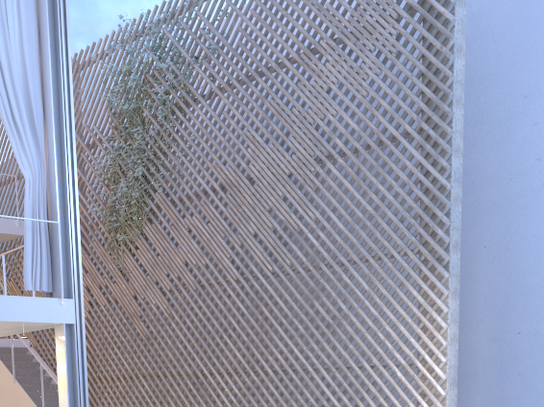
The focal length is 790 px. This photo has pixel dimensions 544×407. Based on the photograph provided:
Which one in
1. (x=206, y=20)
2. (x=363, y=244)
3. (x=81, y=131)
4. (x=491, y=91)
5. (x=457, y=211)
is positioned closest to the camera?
(x=457, y=211)

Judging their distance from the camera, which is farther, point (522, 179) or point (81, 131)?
point (81, 131)

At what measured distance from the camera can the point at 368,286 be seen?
5.96 metres

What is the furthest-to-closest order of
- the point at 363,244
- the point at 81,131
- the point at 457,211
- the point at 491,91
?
the point at 81,131 > the point at 491,91 > the point at 363,244 > the point at 457,211

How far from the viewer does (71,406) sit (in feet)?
17.8

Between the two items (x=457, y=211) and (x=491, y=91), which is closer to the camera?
(x=457, y=211)

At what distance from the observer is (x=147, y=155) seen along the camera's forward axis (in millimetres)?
8001

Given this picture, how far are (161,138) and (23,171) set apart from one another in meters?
2.42

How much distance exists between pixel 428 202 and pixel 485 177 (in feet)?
3.72

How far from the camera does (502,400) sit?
20.2 feet

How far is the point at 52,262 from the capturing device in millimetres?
5654

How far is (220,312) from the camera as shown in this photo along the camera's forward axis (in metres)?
7.11

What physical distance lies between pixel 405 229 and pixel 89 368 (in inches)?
160

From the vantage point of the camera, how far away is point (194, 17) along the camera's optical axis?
7810 millimetres

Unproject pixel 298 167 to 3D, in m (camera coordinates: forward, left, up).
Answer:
(6.61, -0.20, 0.24)

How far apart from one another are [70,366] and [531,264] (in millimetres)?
3453

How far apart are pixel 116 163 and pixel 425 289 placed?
3.68 meters

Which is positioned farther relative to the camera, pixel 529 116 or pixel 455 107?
pixel 529 116

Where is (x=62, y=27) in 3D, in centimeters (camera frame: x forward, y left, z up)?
(595, 137, 107)

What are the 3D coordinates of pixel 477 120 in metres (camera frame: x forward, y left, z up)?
(6.83, -1.57, 0.57)

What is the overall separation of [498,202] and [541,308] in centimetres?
91

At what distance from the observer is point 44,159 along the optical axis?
578 centimetres

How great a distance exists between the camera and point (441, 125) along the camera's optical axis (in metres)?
5.76
